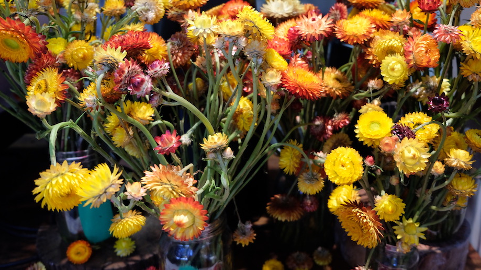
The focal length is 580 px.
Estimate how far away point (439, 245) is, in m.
0.981
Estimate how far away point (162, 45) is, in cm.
82.4
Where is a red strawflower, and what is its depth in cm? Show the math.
Location: (130, 43)
Edge pixels: (104, 43), (150, 43)
Size in the image = 150 - 104 = 46 px
Actual size ≈ 5.9 cm
Distance = focal length * actual size / size in the image = 580 * 5.9 / 46 = 74.4 cm
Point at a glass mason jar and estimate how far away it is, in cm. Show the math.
Location: (81, 213)
Edge pixels: (77, 150), (89, 241)
Size in the image = sqrt((89 - 77)^2 + (241 - 150)^2) = 92 px
Actual size ≈ 15.8 cm
Distance = focal length * actual size / size in the image = 580 * 15.8 / 92 = 99.6 cm
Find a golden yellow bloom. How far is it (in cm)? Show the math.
Location: (169, 182)
Edge pixels: (142, 177), (197, 187)
Size in the image = sqrt((197 - 142)^2 + (187 - 177)^2) = 56 px
Actual size ≈ 6.5 cm
Distance = focal length * actual size / size in the image = 580 * 6.5 / 56 = 67.3 cm
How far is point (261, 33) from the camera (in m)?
0.721
